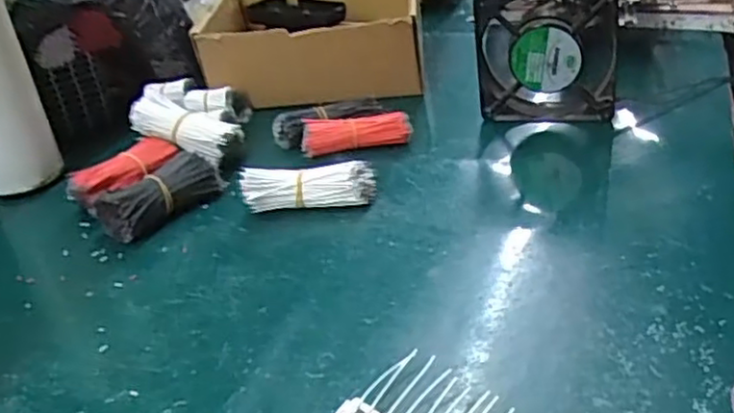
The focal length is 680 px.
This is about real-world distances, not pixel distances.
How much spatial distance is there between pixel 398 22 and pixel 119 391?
0.405m

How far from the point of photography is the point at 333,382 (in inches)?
15.15

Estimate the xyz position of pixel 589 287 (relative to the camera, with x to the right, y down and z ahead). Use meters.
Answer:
(0.136, 0.049, 0.410)

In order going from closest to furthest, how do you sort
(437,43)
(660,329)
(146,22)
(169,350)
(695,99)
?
(660,329)
(169,350)
(695,99)
(146,22)
(437,43)

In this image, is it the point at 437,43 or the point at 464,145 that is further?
the point at 437,43

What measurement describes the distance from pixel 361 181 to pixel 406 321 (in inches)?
5.81

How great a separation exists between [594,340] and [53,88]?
57.9 cm

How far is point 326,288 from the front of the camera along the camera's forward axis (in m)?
0.457

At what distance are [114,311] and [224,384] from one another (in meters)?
0.114

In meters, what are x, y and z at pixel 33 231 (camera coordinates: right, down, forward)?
(-0.266, 0.019, 0.584)

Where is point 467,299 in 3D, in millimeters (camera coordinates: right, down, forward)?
(62, 57, 420)

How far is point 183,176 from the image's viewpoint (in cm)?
56.7

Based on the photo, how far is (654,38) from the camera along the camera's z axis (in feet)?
2.339

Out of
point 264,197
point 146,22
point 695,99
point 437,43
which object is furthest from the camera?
point 437,43

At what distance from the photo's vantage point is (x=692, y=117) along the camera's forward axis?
0.571 metres

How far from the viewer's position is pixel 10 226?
609 millimetres

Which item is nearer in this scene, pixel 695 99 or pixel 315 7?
pixel 695 99

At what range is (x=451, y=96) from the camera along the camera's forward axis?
681 millimetres

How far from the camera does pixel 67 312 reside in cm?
47.9

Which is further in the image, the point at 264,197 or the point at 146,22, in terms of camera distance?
the point at 146,22

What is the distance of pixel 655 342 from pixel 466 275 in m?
0.124

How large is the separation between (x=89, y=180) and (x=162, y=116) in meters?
0.091

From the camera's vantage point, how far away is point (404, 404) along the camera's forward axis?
0.357 metres
